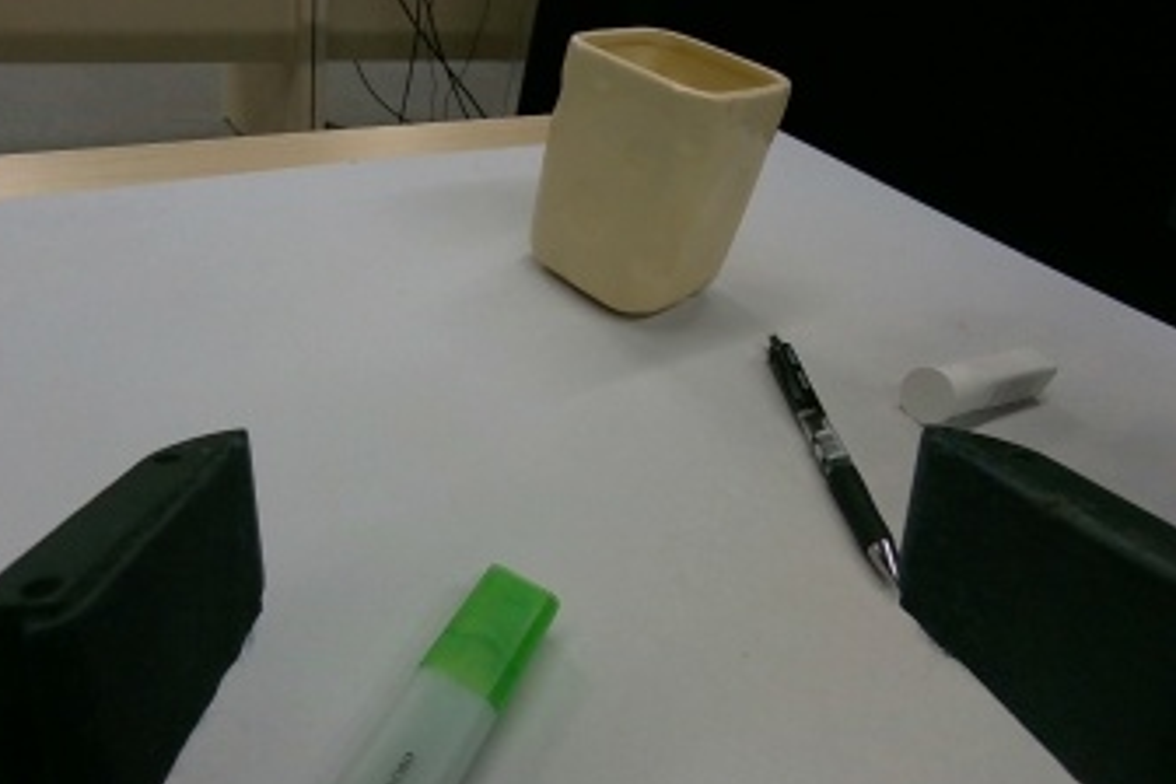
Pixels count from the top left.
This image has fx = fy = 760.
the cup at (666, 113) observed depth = 308mm
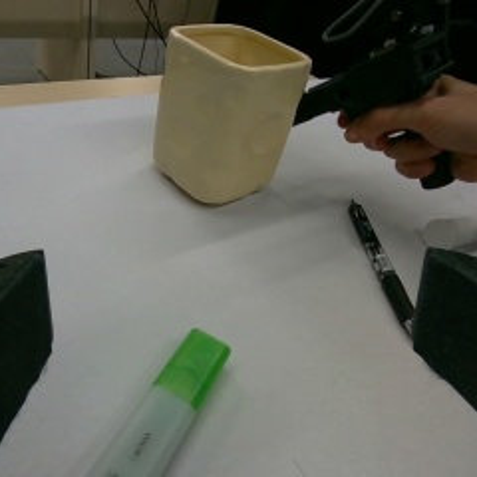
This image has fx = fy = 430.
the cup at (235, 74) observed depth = 263mm
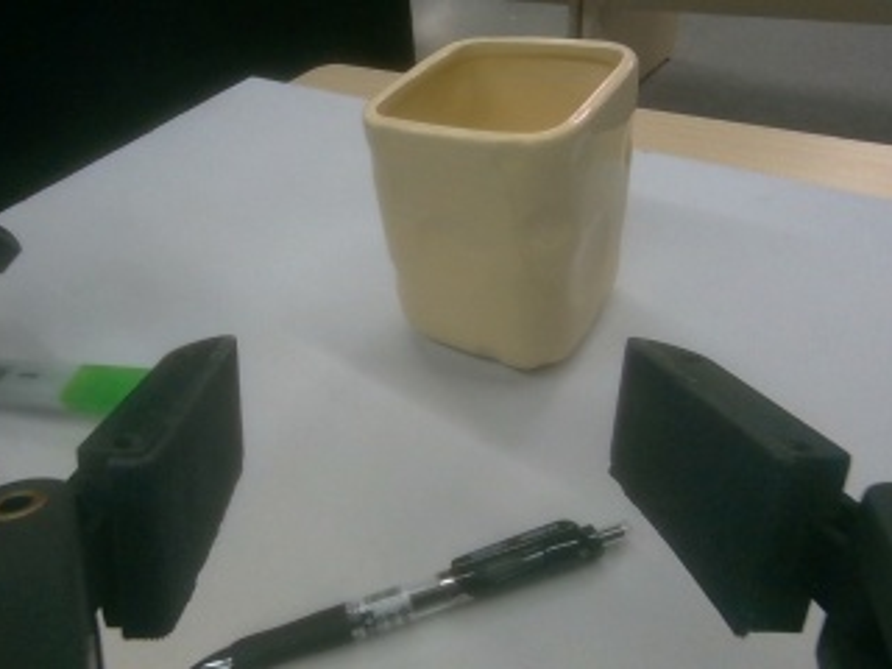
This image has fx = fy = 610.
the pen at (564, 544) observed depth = 194mm
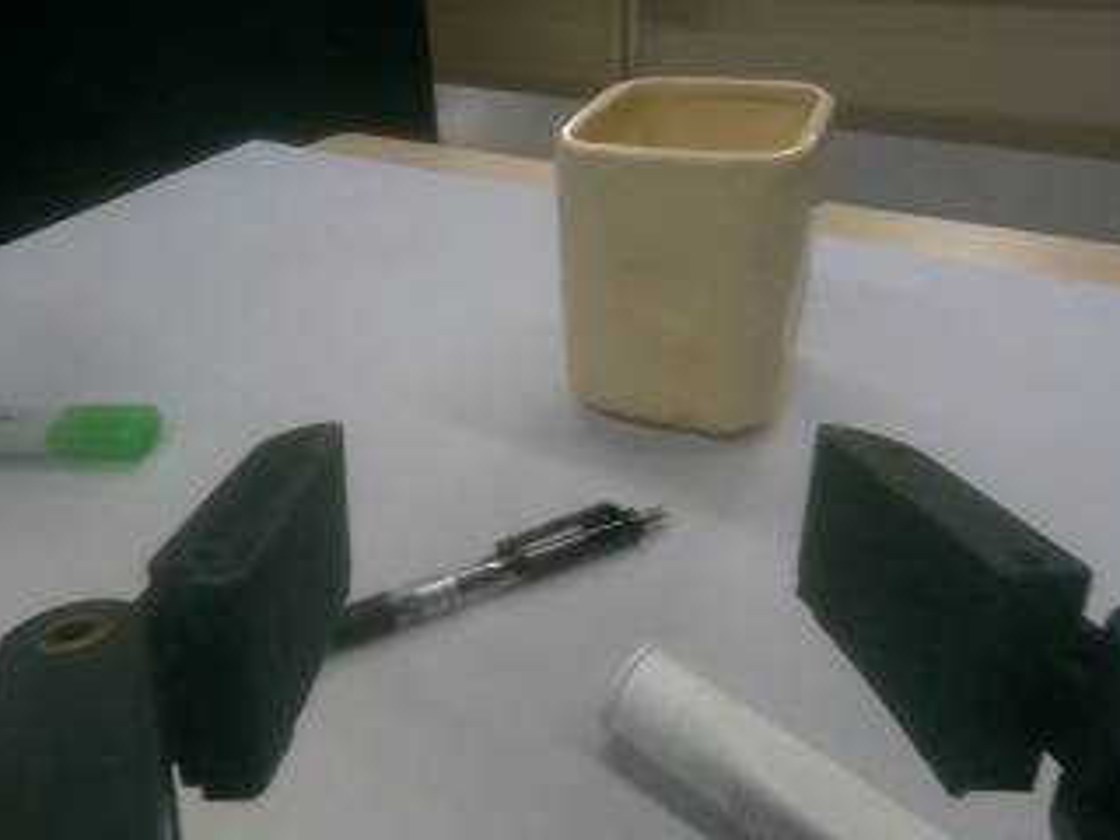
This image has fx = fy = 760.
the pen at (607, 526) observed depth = 248mm
